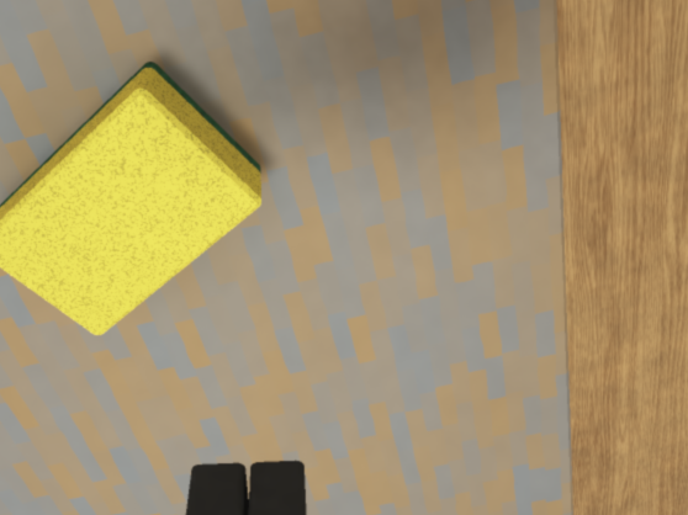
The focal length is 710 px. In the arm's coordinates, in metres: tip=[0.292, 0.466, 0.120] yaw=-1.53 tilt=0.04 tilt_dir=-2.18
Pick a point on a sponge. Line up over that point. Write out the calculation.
Sponge: pixel (123, 202)
Where the gripper would land: (250, 113)
Gap right in the picture ≈ -0.051 m
Gap up in the picture ≈ -0.021 m
Picture right, in the arm's axes = (cos(yaw), sin(yaw)) = (cos(-1.53), sin(-1.53)) = (0.041, -0.999)
Picture up, in the arm's axes = (-sin(yaw), cos(yaw)) = (0.999, 0.041)
Move = gap right × picture right + gap up × picture up = -0.051 × (0.041, -0.999) + (-0.021) × (0.999, 0.041) = (-0.023, 0.050) m
New position = tip + move = (0.292, 0.466) + (-0.023, 0.050) = (0.269, 0.516) m
Length of the move = √((-0.023)² + 0.050²) = 0.055 m
Lined up to begin with (within 0.02 m)? 0.055 ≥ 0.02, so no
